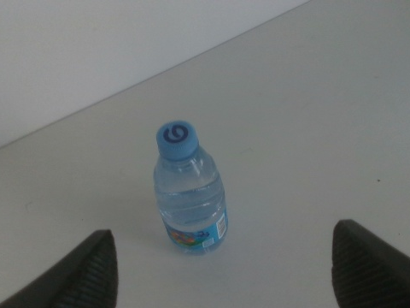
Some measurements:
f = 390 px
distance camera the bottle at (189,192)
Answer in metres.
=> 0.326 metres
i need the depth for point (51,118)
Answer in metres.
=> 0.565 metres
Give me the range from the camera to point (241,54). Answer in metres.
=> 0.632 metres
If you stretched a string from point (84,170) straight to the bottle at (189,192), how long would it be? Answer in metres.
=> 0.235 metres
